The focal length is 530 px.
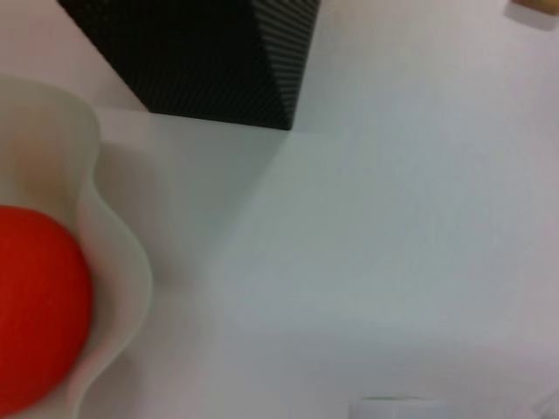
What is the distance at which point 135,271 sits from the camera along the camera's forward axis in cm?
19.4

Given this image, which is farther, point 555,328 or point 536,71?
point 536,71

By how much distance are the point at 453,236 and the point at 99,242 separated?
0.14 meters

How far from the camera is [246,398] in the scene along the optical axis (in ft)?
0.70

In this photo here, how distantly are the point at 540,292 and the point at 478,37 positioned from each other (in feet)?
0.38

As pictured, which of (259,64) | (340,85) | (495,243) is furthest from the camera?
(340,85)

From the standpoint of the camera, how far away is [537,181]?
0.721ft

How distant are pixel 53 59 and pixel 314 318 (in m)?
0.19

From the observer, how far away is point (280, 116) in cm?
23.0

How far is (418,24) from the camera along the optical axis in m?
0.25

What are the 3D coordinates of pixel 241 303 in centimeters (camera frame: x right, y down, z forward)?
(-1.4, 3.9, 22.5)

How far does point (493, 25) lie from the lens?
9.56 inches

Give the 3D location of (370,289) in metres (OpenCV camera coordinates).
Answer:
(0.040, 0.032, 0.218)

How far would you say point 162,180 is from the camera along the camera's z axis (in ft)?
0.81

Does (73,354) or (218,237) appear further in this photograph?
(218,237)

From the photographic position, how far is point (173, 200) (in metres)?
0.24

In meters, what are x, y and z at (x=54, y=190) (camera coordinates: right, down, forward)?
(-0.093, -0.009, 0.229)

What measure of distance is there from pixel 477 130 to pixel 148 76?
0.458 feet

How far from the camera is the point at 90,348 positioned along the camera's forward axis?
0.710 ft

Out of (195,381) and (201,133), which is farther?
(201,133)

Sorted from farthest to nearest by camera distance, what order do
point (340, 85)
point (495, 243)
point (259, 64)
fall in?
point (340, 85)
point (495, 243)
point (259, 64)

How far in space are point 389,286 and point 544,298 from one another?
58 millimetres

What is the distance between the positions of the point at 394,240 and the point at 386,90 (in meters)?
0.07
